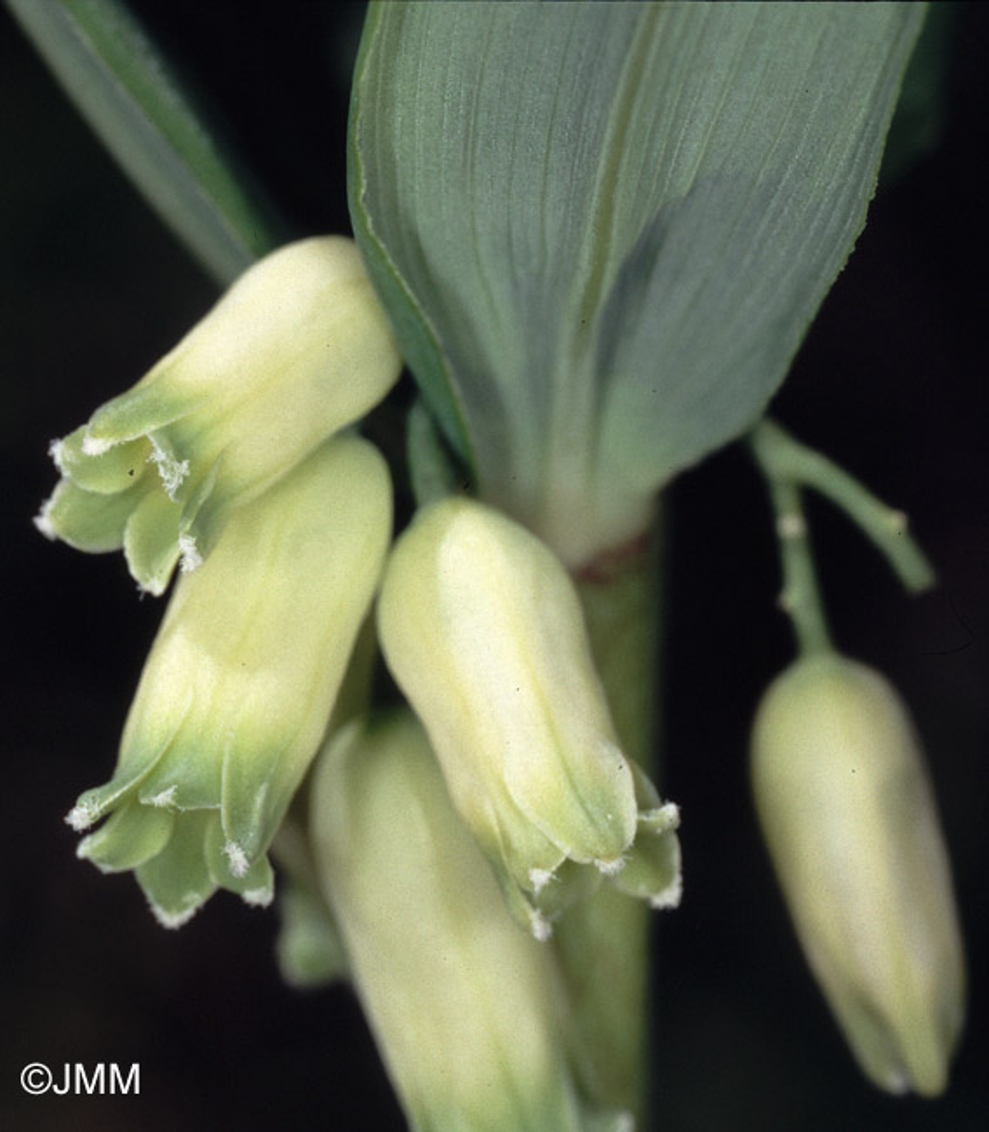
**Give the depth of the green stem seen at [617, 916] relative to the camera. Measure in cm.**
8.8 cm or so.

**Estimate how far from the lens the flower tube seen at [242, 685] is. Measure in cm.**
About 7.4 cm.

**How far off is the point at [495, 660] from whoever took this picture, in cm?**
Somewhere near 7.4 cm.

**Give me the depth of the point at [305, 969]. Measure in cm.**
9.7 cm.

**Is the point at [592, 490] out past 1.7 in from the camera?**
Yes.

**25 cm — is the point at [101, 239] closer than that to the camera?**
Yes.

